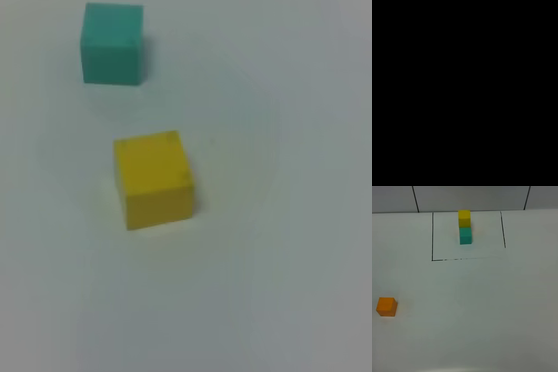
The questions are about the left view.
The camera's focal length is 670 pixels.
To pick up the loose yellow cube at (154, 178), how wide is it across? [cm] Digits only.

4.3

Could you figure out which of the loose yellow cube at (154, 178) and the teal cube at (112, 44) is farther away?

teal cube

